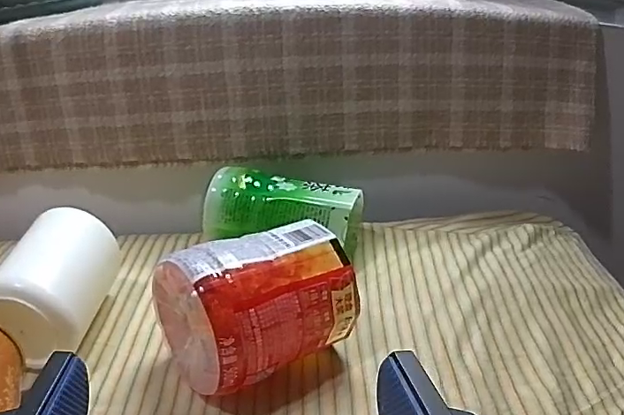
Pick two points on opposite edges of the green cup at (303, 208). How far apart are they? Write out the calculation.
Physical size ≈ 11.9 cm
Opposite edges: (203, 201), (361, 213)
Size in the image = sqrt((361 - 203)^2 + (213 - 201)^2) = 158 px
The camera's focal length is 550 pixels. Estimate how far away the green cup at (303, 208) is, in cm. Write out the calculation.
Depth = focal length * physical size / size in the image = 550 * 11.9 / 158 = 41.4 cm
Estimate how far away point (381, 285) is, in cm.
38.0
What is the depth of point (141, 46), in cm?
42.1
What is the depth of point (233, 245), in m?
0.293
